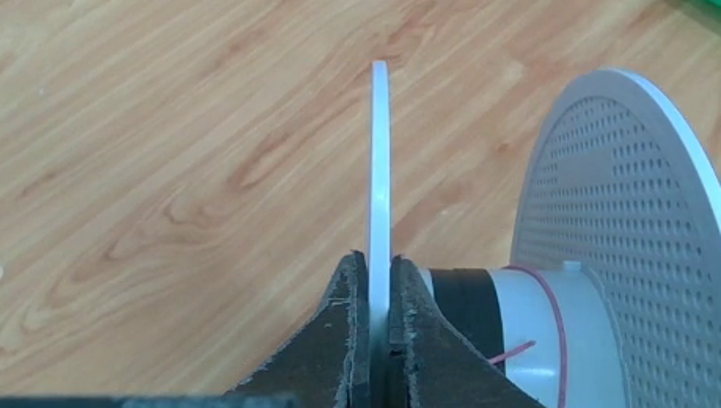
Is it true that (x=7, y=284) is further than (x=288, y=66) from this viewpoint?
No

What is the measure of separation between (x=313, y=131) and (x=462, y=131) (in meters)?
0.097

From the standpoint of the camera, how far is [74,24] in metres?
0.471

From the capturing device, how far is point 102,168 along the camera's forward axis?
1.363 ft

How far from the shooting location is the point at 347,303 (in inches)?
4.43

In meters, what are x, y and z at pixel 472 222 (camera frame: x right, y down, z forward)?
(0.068, 0.011, 0.410)

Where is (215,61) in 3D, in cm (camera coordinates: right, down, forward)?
(-9.7, -9.6, 46.1)

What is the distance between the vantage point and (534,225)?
23.2cm

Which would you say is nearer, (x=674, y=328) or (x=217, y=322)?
(x=674, y=328)

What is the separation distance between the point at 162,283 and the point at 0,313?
0.277 feet

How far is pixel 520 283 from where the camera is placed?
0.185 metres

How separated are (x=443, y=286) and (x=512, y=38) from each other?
345 millimetres

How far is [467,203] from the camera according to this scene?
0.416 metres

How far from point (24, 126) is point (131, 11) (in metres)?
0.112

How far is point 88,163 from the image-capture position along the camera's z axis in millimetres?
417

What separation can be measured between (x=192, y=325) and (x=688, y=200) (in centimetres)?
29.2

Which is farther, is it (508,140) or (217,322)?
(508,140)

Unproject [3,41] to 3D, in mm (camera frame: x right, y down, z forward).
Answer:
(-239, -109, 460)

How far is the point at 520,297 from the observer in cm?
18.0

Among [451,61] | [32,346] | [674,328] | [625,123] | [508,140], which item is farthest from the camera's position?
[451,61]

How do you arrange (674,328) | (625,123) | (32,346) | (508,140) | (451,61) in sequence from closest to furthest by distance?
(674,328) → (625,123) → (32,346) → (508,140) → (451,61)

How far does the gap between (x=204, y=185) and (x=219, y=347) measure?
0.332 ft

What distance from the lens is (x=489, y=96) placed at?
458mm
